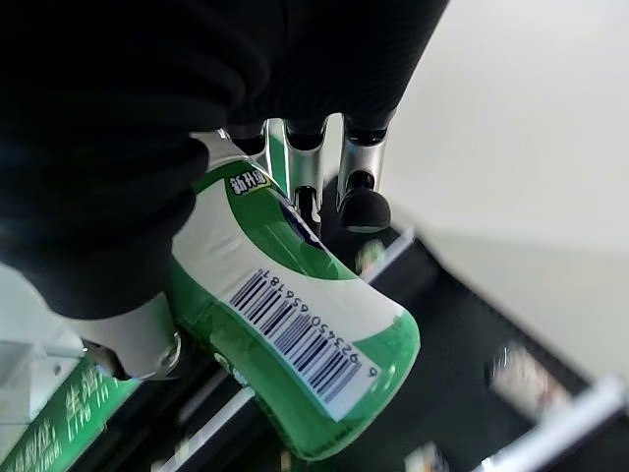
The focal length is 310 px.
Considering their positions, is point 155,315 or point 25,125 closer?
point 25,125

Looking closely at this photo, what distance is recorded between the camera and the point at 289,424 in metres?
0.08

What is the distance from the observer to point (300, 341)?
3.34 inches

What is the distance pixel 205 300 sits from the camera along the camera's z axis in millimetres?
89

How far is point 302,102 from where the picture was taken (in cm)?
7.4

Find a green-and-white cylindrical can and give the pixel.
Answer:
(296, 344)

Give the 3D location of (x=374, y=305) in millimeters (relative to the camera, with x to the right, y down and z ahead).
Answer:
(23, 17, 94)

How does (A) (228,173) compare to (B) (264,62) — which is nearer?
(B) (264,62)

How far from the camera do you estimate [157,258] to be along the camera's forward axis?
0.07m

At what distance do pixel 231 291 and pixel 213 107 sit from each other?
4.9 centimetres

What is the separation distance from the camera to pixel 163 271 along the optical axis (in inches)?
3.04

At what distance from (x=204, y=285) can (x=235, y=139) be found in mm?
65

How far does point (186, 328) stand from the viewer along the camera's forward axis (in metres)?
0.09

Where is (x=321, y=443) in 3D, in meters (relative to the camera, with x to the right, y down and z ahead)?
(0.006, 0.048, 0.077)

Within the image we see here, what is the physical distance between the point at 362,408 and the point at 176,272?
0.205ft

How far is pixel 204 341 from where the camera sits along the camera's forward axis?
0.293 ft

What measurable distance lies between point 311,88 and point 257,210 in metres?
0.04

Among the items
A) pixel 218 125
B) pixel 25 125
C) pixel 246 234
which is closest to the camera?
pixel 25 125
